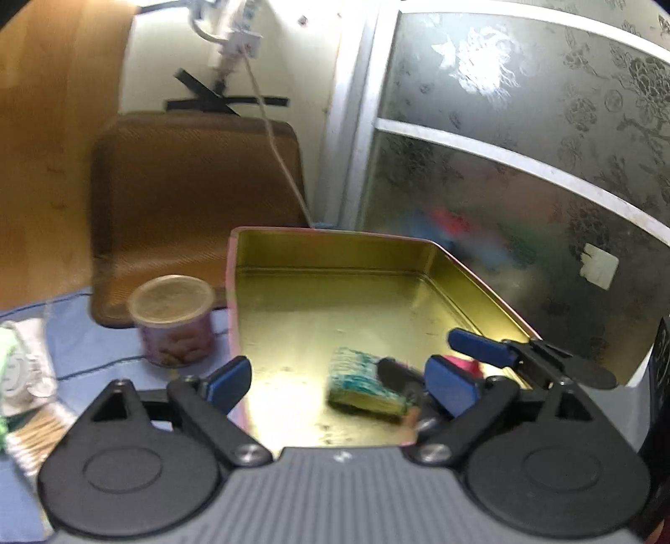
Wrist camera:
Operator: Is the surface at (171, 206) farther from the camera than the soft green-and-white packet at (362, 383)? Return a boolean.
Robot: True
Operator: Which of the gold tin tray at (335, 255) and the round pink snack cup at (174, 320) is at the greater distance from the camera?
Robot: The gold tin tray.
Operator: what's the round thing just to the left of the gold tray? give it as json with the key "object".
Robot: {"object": "small pinkish tub with a lid"}
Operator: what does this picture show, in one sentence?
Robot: a black and grey gripper with blue-tipped fingers is reaching toward a gold tin tray with a small packet in it, on a blue-covered table.
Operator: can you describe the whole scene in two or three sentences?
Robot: a gripper with black arms and blue tips is in the foreground, in front of an open gold tin tray that has a small green patterned packet inside. to the left, a round pinkish tub and a bundle of cotton swabs sit on a blue surface. behind them there's a brown mesh chair back and a frosted panel with a floral pattern and a curved light frame.
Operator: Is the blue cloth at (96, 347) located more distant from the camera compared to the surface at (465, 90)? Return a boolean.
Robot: False
